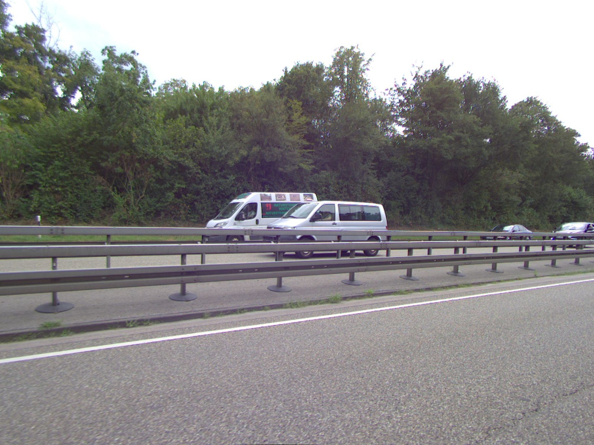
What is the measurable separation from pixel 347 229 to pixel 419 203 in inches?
1137

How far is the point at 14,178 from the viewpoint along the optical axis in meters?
18.9

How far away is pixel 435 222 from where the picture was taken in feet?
127

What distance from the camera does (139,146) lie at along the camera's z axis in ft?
71.6

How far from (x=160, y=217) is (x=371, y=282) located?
17.4 metres

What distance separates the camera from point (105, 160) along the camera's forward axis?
21376mm

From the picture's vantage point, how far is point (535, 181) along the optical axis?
52.3 meters

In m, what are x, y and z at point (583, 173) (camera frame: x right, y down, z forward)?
(48.74, -8.05, 64.77)

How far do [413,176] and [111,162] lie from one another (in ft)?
91.8

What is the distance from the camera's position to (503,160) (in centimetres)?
3919

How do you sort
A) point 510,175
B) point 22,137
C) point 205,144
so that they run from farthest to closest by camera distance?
point 510,175
point 205,144
point 22,137

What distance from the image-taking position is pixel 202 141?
23.8 meters

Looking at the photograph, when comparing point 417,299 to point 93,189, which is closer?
point 417,299

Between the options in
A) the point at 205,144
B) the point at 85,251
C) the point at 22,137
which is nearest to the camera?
the point at 85,251

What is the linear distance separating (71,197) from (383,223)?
16.9 metres

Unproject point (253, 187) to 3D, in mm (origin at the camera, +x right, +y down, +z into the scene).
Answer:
(-3108, -2370, 25846)

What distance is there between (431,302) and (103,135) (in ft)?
64.5

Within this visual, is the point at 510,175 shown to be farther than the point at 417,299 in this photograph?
Yes

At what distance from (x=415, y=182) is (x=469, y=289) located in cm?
2876

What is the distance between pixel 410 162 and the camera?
3836cm

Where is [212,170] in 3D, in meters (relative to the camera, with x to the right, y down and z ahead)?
(-6.11, -3.61, 26.13)

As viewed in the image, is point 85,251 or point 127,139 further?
point 127,139

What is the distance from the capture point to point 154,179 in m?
23.3
